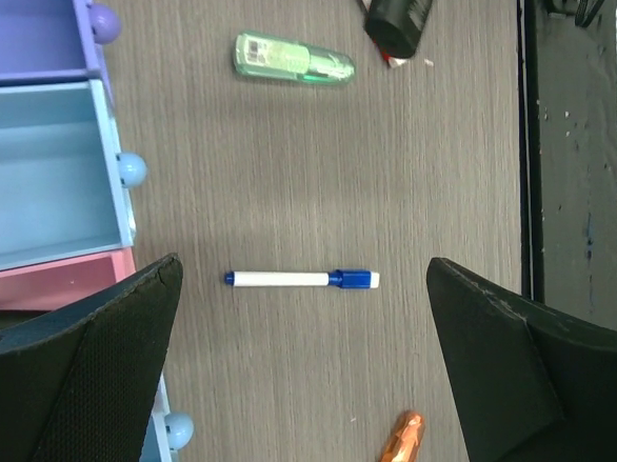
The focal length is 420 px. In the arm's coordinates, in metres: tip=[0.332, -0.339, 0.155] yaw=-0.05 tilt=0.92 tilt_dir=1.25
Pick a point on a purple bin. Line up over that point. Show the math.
Purple bin: at (44, 29)
Where the gripper would land: (242, 240)
Offset right in the image ≈ -0.113 m
Offset up in the image ≈ 0.122 m
Image right, in the arm's axes = (cos(yaw), sin(yaw)) = (cos(-0.05), sin(-0.05)) = (0.999, -0.050)
Image up, in the arm's axes = (-sin(yaw), cos(yaw)) = (0.050, 0.999)
Move = offset right × image right + offset up × image up = -0.113 × (0.999, -0.050) + 0.122 × (0.050, 0.999) = (-0.107, 0.128) m
Target = tip + move = (0.332, -0.339) + (-0.107, 0.128) = (0.225, -0.211) m
Distance to move = √((-0.107)² + 0.128²) = 0.167 m
Lined up to begin with (within 0.02 m)? 0.167 ≥ 0.02, so no
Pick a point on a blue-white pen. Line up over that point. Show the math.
Blue-white pen: at (345, 279)
Where the gripper would land: (242, 240)
Offset right in the image ≈ 0.074 m
Offset up in the image ≈ -0.028 m
Image right, in the arm's axes = (cos(yaw), sin(yaw)) = (cos(-0.05), sin(-0.05)) = (0.999, -0.050)
Image up, in the arm's axes = (-sin(yaw), cos(yaw)) = (0.050, 0.999)
Move = offset right × image right + offset up × image up = 0.074 × (0.999, -0.050) + (-0.028) × (0.050, 0.999) = (0.073, -0.032) m
Target = tip + move = (0.332, -0.339) + (0.073, -0.032) = (0.405, -0.371) m
Distance to move = √(0.073² + (-0.032)²) = 0.080 m
Lined up to begin with (within 0.02 m)? 0.080 ≥ 0.02, so no
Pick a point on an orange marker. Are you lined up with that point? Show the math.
Orange marker: at (404, 442)
Where the gripper would land: (242, 240)
Offset right in the image ≈ 0.125 m
Offset up in the image ≈ -0.160 m
Image right, in the arm's axes = (cos(yaw), sin(yaw)) = (cos(-0.05), sin(-0.05)) = (0.999, -0.050)
Image up, in the arm's axes = (-sin(yaw), cos(yaw)) = (0.050, 0.999)
Move = offset right × image right + offset up × image up = 0.125 × (0.999, -0.050) + (-0.160) × (0.050, 0.999) = (0.117, -0.166) m
Target = tip + move = (0.332, -0.339) + (0.117, -0.166) = (0.449, -0.505) m
Distance to move = √(0.117² + (-0.166)²) = 0.203 m
Lined up (within 0.02 m)? 0.203 ≥ 0.02, so no
